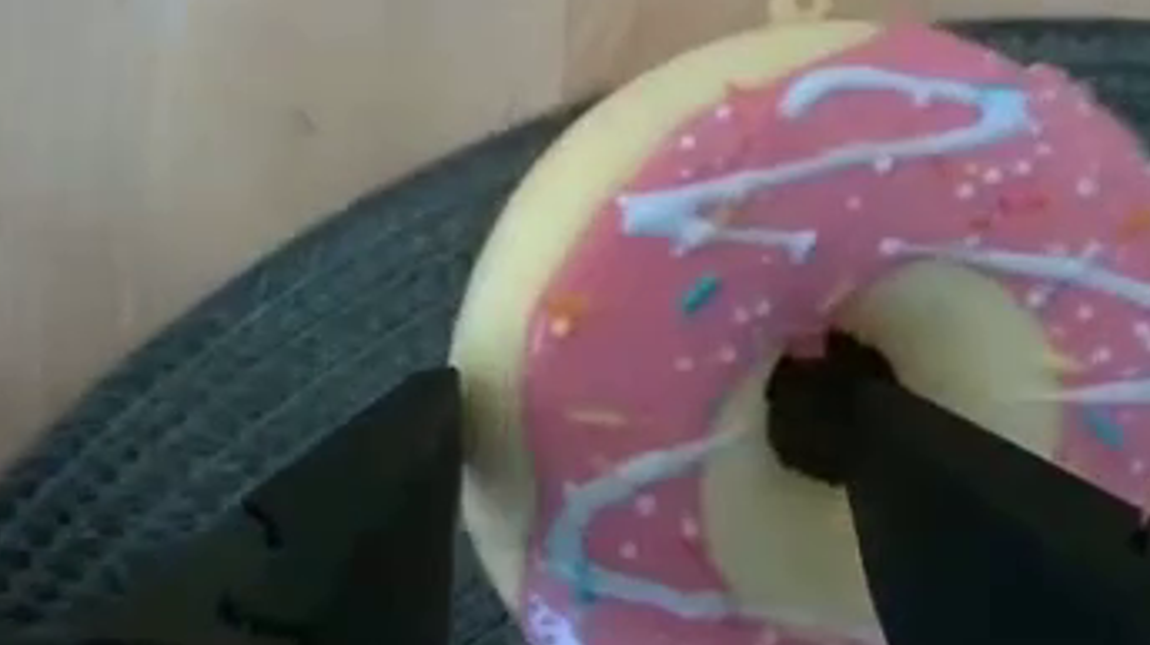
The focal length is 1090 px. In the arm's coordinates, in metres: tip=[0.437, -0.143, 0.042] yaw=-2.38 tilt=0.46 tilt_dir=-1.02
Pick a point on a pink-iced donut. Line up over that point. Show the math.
Pink-iced donut: pixel (897, 259)
Going straight down, the gripper lands at: (671, 424)
Gap right in the picture ≈ 0.022 m
Gap up in the picture ≈ 0.017 m
Picture right, in the arm's axes = (cos(yaw), sin(yaw)) = (cos(-2.38), sin(-2.38)) = (-0.724, -0.690)
Picture up, in the arm's axes = (-sin(yaw), cos(yaw)) = (0.690, -0.724)
Move = gap right * picture right + gap up * picture up = 0.022 * (-0.724, -0.690) + 0.017 * (0.690, -0.724) = (-0.004, -0.027) m
Target = tip + move = (0.437, -0.143) + (-0.004, -0.027) = (0.433, -0.170) m
Length of the move = sqrt((-0.004)^2 + (-0.027)^2) = 0.027 m
Already lined up (within 0.02 m)? 0.027 >= 0.02, so no
